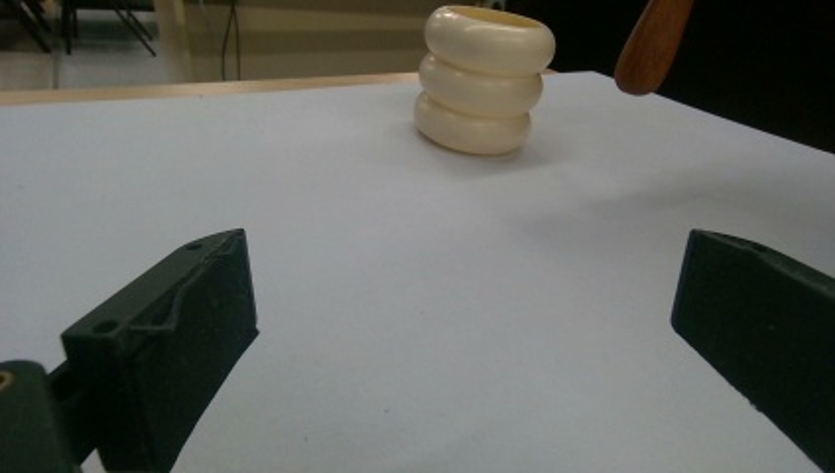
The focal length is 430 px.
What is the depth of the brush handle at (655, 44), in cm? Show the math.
Real size: about 2.8 cm
Edge pixels: (630, 34), (674, 53)
Size in the image = sqrt((674 - 630)^2 + (53 - 34)^2) = 48 px
Depth = focal length * real size / size in the image = 430 * 2.8 / 48 = 25.1 cm
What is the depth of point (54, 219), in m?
0.22
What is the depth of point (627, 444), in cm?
16.0
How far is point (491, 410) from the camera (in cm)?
16.3
